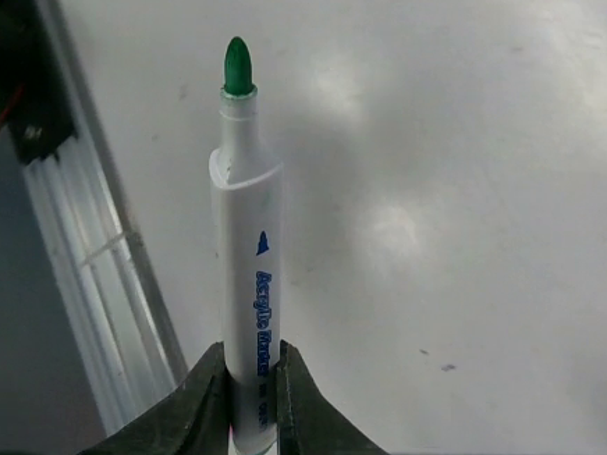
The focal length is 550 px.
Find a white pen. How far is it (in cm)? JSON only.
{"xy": [245, 170], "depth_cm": 8.6}
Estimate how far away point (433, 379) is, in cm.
31.0
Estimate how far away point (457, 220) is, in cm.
29.9
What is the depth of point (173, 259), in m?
0.410
